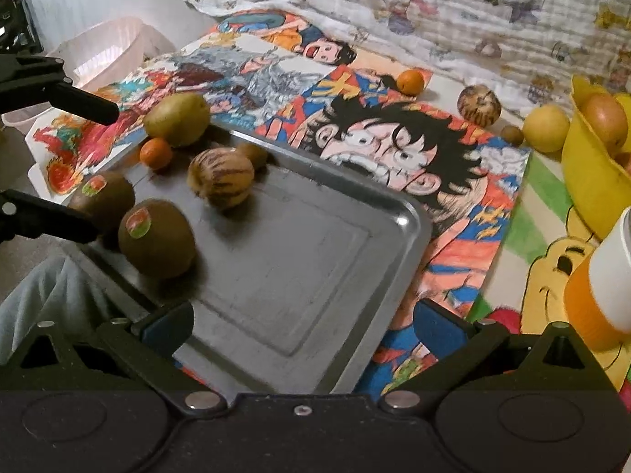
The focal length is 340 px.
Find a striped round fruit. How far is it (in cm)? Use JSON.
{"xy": [221, 178], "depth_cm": 25.2}
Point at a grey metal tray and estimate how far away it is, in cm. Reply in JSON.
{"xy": [300, 261], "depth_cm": 25.6}
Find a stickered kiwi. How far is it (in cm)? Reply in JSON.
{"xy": [156, 237], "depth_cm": 21.7}
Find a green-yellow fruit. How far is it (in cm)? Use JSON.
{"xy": [176, 119], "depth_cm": 30.4}
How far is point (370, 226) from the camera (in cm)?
27.4
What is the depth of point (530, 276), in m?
0.235
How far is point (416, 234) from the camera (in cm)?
25.3
